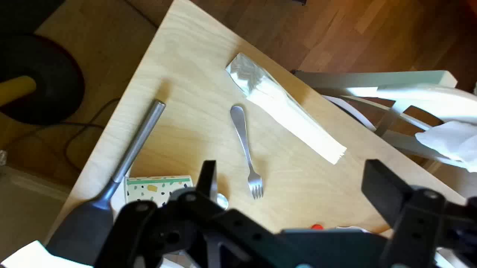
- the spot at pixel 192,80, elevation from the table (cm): 0.0
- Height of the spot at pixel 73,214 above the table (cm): 1.7
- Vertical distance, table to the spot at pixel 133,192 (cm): 7.1
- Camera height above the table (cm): 46.5
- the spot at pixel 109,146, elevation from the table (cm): 0.0
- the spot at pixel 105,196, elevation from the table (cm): 2.2
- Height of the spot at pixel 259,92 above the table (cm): 16.2
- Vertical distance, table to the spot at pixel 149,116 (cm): 1.6
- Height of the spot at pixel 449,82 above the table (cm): 13.1
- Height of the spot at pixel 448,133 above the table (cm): 10.0
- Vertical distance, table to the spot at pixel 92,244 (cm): 3.8
